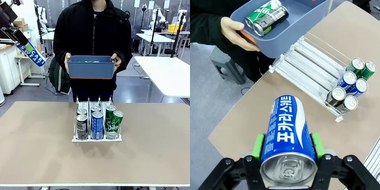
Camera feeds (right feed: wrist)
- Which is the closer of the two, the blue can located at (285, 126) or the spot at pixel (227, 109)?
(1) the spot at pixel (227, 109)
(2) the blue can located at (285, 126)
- 2
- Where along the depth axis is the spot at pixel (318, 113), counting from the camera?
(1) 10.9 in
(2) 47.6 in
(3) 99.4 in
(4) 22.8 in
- 4
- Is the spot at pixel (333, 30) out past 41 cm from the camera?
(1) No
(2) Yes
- 2
